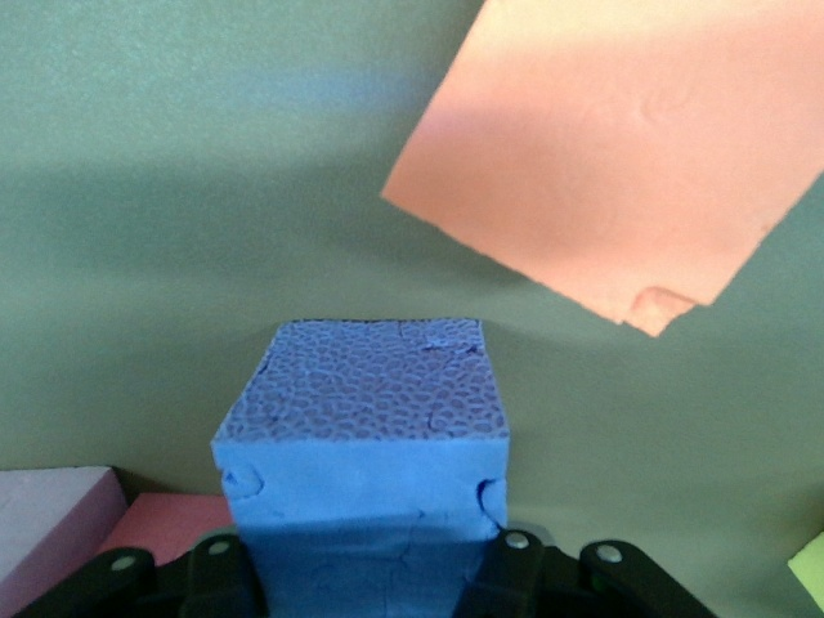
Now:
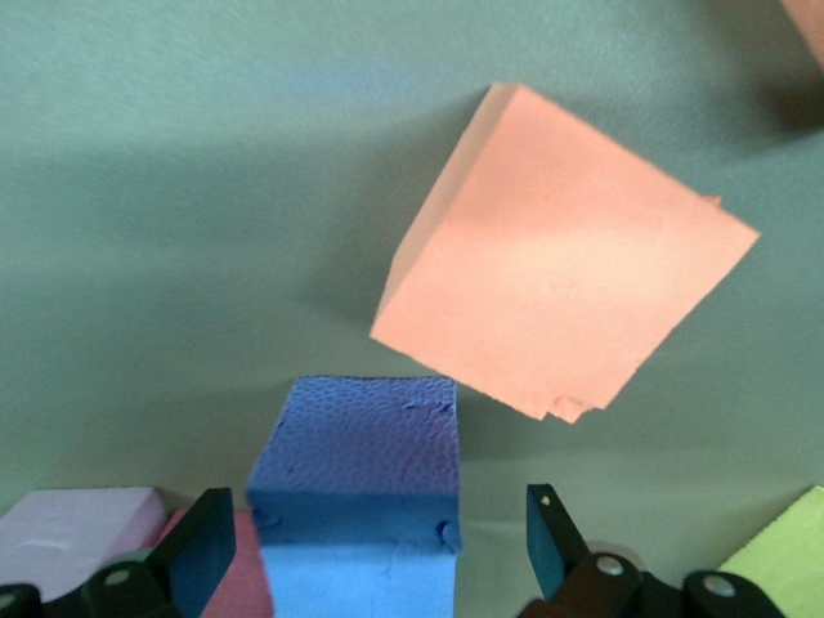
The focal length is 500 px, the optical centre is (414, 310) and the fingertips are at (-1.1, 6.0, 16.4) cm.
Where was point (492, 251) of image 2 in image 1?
[562, 50]
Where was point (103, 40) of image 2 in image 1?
out of view
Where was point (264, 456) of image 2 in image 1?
[239, 405]
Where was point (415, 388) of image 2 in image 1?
[431, 329]
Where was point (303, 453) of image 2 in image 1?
[291, 400]
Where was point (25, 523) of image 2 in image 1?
out of view
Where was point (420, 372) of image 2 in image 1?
[437, 311]
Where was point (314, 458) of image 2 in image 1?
[306, 405]
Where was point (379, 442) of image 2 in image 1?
[391, 385]
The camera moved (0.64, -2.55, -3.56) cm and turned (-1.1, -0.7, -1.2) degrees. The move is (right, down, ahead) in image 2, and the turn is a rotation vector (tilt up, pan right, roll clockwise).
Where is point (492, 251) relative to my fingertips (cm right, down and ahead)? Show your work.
In image 1: (562, 50)
Lens distortion: small
With the camera's turn undone = (562, 50) rotated by (1.1, 0.7, 1.2) degrees = (576, 40)
Shift in y = 40 - 251 = -211 px
Pixels from centre = 40 - 310 = -270 px
Depth = (focal length · move down - pixels from centre · move ahead) / shift = (500 · (-2.55) - (-270) · (-3.56)) / (-211) = (-1275 - 961.2) / (-211) = -2236.2 / (-211) = 10.6 cm
Right of the camera = (x - centre x) · depth / focal length = (492 - 414) · 10.6 / 500 = 1.7 cm
Down from the camera = (y - centre y) · depth / focal length = (251 - 310) · 10.6 / 500 = -1.3 cm
From the fingertips = (right, down, depth) - fingertips = (1.7, -1.3, 10.6) - (-1.1, 6.0, 16.4) = (2.8, -7.3, -5.8) cm
Between the fingers? no
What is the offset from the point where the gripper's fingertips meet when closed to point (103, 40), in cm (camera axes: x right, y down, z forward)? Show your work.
In image 1: out of view, so can't triangulate
Estimated depth ≈ 14.6 cm
Right of the camera ≈ -9.2 cm
Down from the camera ≈ -8.0 cm
From the fingertips = (right, down, depth) - fingertips = (-9.2, -8.0, 14.6) - (-1.1, 6.0, 16.4) = (-8.1, -14.0, -1.8) cm
Between the fingers? no
